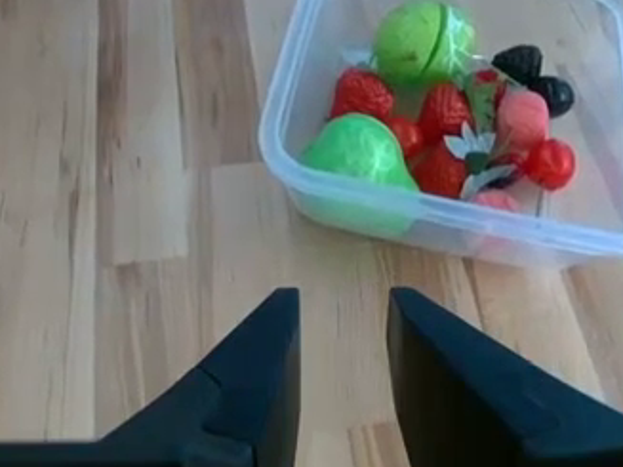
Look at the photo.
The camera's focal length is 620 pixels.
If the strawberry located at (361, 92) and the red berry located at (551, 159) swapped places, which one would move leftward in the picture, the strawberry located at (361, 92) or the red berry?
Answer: the red berry
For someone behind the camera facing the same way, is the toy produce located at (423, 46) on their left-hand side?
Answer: no
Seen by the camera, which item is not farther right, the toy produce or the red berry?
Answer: the toy produce
